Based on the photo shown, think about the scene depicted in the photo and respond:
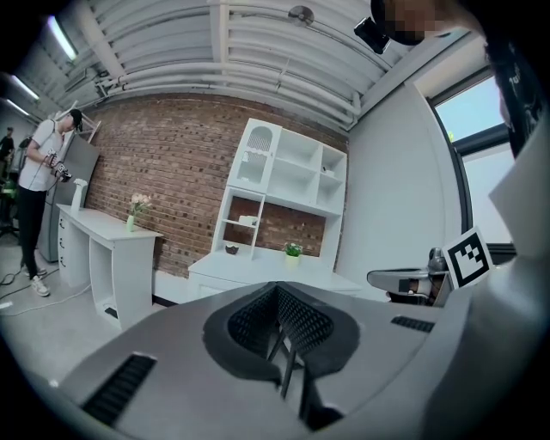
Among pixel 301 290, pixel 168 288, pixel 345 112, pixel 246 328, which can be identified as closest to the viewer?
pixel 246 328

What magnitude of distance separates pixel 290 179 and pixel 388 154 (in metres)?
1.04

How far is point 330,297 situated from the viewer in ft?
0.25

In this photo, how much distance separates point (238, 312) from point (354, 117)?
6.694 ft

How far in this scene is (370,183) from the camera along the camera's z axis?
1.17m

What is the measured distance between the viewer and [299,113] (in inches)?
55.65

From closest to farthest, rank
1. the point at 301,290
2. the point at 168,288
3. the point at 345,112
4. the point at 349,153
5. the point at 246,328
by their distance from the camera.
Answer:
the point at 246,328, the point at 301,290, the point at 168,288, the point at 345,112, the point at 349,153

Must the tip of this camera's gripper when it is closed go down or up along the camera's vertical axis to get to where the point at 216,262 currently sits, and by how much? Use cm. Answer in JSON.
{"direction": "down", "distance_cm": 19.1}

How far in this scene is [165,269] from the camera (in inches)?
39.66

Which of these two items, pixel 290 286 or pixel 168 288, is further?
pixel 168 288

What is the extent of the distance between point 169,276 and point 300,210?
1.44 m

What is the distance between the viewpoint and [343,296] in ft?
0.25

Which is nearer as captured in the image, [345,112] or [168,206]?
[168,206]

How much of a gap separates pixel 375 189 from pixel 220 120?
6.013 ft

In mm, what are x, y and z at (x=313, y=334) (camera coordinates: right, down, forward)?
(23, 68, 60)

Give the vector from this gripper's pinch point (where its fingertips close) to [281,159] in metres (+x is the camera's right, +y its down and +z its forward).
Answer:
(0.043, -0.542, 0.884)

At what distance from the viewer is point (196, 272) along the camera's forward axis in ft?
1.67

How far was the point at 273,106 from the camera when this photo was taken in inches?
53.24

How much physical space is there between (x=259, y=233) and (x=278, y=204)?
1.090 ft

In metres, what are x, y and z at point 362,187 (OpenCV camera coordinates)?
(0.981, -0.360, 1.283)

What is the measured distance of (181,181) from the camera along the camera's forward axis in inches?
42.94

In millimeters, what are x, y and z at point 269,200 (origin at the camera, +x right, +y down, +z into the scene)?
(-50, -166, 1121)

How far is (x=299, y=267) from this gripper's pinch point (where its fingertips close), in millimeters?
948

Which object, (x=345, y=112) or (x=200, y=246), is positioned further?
(x=345, y=112)

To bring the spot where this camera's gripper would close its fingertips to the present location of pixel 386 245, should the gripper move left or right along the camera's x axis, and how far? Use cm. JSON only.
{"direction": "right", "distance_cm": 95.0}

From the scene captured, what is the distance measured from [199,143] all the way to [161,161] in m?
0.45

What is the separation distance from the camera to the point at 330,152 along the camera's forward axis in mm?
1147
